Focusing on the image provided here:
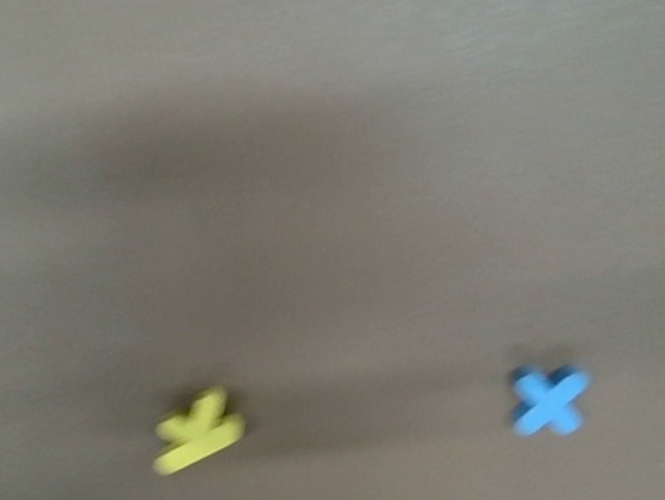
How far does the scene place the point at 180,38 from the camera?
21.9 cm

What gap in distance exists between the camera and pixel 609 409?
9.78 inches

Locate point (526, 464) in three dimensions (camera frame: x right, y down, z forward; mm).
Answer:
(75, 83, 255)

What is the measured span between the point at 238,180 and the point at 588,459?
16.9 cm

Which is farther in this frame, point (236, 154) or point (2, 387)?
point (2, 387)

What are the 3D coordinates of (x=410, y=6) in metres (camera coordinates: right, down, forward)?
(0.024, -0.075, 0.215)

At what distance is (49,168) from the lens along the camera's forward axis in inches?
9.03

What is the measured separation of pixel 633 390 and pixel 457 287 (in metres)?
0.078

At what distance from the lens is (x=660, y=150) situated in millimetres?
225

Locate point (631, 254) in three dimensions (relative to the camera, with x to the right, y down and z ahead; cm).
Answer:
(10.3, 0.2, 23.3)

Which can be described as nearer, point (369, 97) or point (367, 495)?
point (369, 97)

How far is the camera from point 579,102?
221mm

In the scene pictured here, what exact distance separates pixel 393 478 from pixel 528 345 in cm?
7.4

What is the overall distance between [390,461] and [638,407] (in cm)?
9.5

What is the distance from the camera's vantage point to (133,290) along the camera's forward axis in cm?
24.0

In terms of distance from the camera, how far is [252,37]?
0.218 metres

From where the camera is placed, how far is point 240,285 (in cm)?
23.9

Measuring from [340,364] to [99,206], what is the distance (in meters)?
0.103

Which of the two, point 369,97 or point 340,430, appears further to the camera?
point 340,430

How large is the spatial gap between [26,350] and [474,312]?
168 mm

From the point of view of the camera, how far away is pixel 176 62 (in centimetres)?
22.0
